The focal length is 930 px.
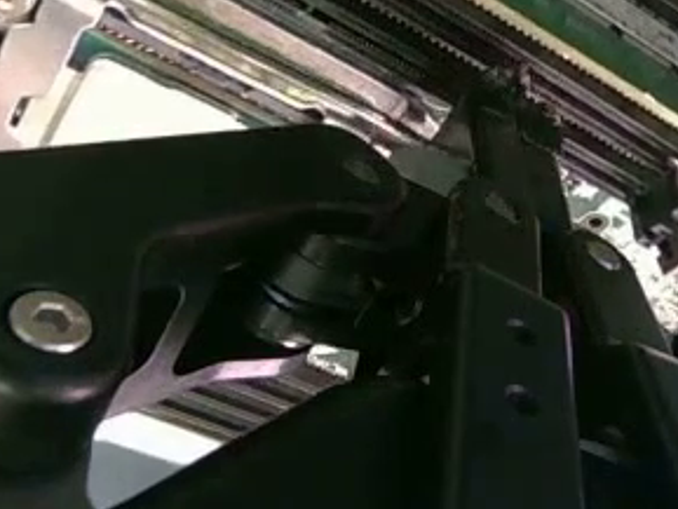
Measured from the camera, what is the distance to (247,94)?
0.161 m

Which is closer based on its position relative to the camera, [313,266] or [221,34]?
[313,266]

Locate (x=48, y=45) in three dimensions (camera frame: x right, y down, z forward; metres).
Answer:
(-0.047, -0.034, 0.153)

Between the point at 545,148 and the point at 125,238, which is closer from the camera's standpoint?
the point at 125,238

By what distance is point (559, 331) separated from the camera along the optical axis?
0.095 meters

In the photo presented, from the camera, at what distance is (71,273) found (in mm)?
79

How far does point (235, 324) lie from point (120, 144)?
0.081 feet

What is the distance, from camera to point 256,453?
76mm

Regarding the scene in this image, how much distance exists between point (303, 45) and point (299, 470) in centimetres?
9.5

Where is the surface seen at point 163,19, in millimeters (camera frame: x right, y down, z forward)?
(-28, -38, 150)

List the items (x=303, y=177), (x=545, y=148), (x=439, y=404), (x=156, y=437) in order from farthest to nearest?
(x=156, y=437)
(x=545, y=148)
(x=303, y=177)
(x=439, y=404)

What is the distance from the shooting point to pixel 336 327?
4.36 inches

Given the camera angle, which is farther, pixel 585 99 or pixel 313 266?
pixel 585 99

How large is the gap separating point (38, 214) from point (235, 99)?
8.2 cm

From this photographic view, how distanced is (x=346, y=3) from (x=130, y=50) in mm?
37

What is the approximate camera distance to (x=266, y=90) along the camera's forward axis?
156 mm

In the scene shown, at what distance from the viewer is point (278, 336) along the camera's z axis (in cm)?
10.9

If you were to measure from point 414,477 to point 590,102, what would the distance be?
0.094 metres

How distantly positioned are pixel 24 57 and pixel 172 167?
7.1 centimetres

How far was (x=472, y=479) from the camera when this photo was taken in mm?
72

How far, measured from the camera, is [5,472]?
74 mm

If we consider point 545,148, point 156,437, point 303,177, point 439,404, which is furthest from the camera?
point 156,437

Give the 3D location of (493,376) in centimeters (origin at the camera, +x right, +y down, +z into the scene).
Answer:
(1.4, 1.1, 8.4)
